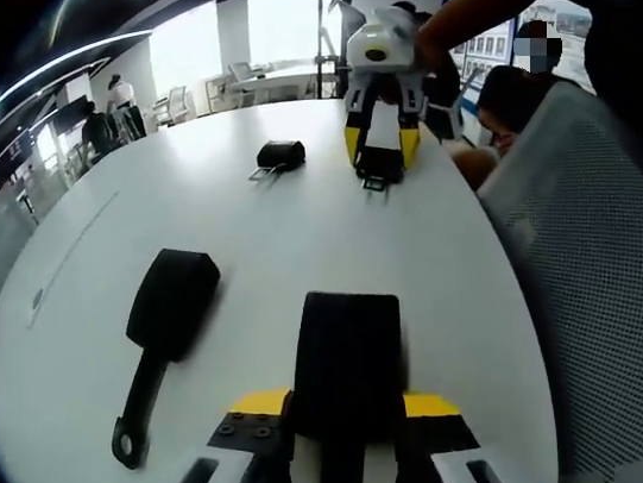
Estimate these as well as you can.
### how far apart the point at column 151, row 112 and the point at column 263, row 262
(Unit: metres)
Between the point at column 151, row 112 and the point at column 263, row 262, the distance is 4.22 m.

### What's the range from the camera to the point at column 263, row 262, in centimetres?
From where the picture was taken, the point at column 263, row 262 is about 19 cm away.

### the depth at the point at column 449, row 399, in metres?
The camera is separated from the point at column 449, row 399 by 0.10 m.

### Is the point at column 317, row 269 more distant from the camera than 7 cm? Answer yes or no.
Yes

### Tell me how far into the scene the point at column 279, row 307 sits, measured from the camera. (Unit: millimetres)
The z-distance from the camera to the point at column 279, row 307 is 159 mm.

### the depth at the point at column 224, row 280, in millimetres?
The z-distance from the camera to the point at column 224, row 280 is 180 mm.

